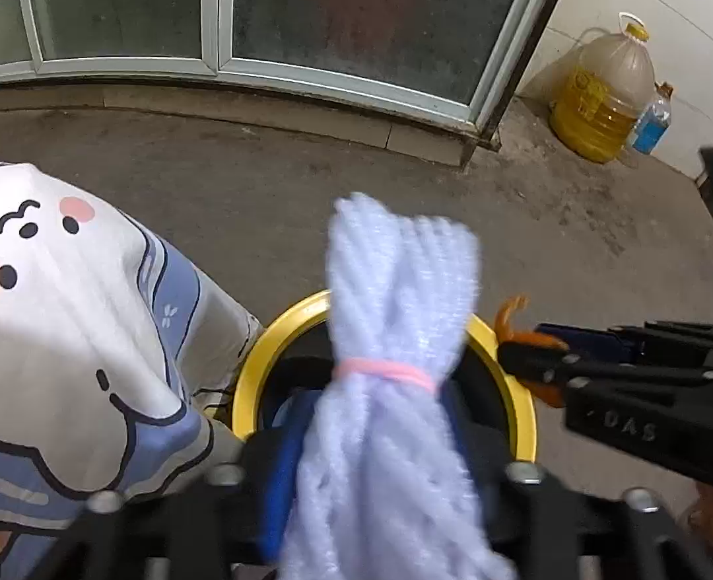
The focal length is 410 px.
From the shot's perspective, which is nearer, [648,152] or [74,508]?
[74,508]

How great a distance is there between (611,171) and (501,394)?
1.15 meters

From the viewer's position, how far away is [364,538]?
69 mm

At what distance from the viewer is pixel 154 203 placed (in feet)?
2.48

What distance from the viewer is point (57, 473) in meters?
0.10

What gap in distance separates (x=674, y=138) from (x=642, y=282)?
845 millimetres

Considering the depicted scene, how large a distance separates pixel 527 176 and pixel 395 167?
37.5 cm

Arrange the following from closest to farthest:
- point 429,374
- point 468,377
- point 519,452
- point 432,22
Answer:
point 429,374, point 519,452, point 468,377, point 432,22

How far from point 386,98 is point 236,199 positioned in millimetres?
379

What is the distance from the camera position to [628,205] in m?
1.04

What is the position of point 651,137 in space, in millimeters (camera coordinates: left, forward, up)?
(-1030, 1075, 548)

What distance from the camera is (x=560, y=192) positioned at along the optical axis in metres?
0.98

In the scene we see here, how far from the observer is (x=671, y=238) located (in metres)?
1.01

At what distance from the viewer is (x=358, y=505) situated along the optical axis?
75mm

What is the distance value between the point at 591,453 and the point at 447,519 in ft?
2.44

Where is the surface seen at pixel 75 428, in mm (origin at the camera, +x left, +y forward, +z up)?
(100, 113, -48)

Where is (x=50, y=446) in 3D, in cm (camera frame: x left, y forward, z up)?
(10.5, 10.2, -5.2)

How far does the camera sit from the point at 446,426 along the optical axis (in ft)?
0.29

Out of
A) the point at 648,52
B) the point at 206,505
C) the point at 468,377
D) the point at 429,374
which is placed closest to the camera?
the point at 206,505

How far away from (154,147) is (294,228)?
0.43 m

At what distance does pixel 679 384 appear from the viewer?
108mm

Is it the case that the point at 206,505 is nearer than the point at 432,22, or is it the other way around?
the point at 206,505
